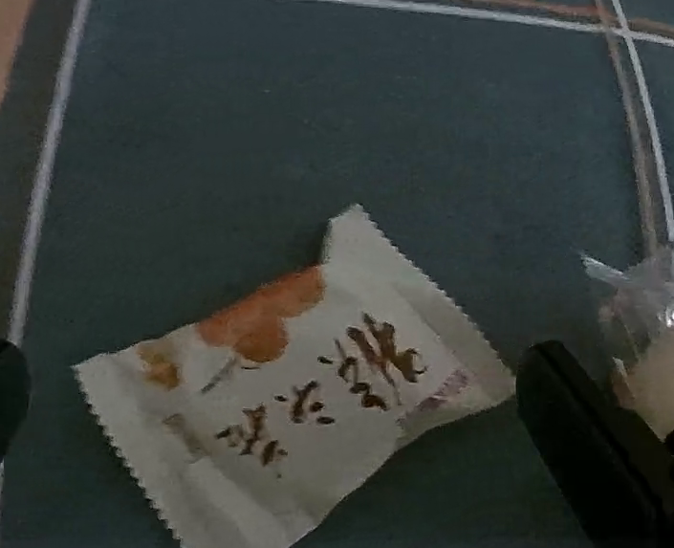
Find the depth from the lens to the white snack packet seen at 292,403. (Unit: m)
Looks like 0.13 m.
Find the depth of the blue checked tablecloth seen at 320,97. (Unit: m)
Looks like 0.17 m.
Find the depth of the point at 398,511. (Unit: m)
Looks like 0.14 m.
